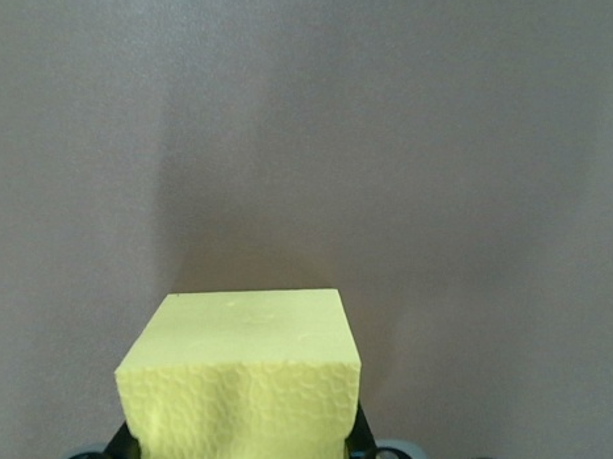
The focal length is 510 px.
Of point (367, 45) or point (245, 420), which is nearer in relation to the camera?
point (245, 420)

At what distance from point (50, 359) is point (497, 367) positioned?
16.4cm

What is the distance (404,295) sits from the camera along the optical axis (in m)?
0.185

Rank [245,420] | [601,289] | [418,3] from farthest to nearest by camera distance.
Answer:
[601,289] > [418,3] > [245,420]

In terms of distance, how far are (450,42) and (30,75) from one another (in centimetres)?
14.0

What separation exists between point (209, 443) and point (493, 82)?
0.143 m

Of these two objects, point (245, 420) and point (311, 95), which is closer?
point (245, 420)

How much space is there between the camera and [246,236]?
0.177m

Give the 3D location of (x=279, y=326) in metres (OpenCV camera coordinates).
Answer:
(-0.008, 0.027, 0.141)

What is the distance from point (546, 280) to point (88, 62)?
0.176 metres

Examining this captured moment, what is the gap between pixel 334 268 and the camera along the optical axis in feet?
0.594

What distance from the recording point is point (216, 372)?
11.7 cm

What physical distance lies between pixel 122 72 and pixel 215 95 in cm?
3.1

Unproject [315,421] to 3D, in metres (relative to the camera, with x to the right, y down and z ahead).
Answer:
(0.002, 0.045, 0.120)

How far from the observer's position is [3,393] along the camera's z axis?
18.2 cm

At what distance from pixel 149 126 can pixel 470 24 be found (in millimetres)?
112

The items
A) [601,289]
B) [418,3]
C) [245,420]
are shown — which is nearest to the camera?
[245,420]

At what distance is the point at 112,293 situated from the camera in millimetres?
178

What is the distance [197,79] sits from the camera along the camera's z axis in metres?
0.167

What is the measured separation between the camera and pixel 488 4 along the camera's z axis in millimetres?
169

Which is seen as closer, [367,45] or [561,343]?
[367,45]

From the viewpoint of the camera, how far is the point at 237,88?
16.9 cm

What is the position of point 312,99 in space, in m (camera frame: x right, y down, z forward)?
(0.002, -0.044, 0.171)
